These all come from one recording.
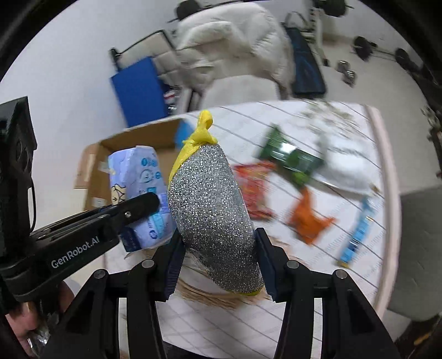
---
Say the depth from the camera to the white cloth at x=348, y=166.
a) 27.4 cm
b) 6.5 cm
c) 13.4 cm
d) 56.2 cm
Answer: a
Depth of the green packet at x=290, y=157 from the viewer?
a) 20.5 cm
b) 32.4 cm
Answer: b
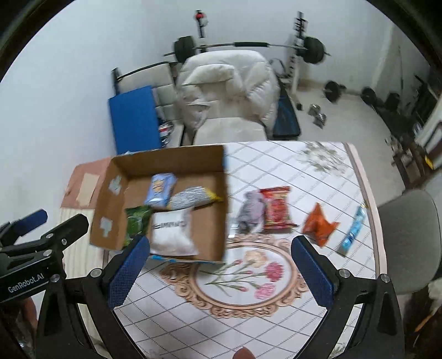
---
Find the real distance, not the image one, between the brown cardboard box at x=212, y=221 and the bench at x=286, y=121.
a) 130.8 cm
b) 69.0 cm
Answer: a
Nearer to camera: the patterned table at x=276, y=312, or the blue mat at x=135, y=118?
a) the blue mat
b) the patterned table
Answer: b
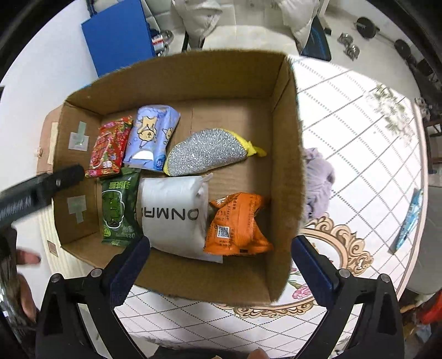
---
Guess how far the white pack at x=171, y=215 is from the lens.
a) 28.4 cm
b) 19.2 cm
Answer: b
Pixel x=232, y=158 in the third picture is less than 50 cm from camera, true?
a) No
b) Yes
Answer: b
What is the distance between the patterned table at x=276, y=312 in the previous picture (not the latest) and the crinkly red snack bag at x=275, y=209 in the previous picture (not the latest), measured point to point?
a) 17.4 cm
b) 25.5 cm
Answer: b
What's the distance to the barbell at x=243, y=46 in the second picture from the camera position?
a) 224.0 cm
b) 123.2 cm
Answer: b
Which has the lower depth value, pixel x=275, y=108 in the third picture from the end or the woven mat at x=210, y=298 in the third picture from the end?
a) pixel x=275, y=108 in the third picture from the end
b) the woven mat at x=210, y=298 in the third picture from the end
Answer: b
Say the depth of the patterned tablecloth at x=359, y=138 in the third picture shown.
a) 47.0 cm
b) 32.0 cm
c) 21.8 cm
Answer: c
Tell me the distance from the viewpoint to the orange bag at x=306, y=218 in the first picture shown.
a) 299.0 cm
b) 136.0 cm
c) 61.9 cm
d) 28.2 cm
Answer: d
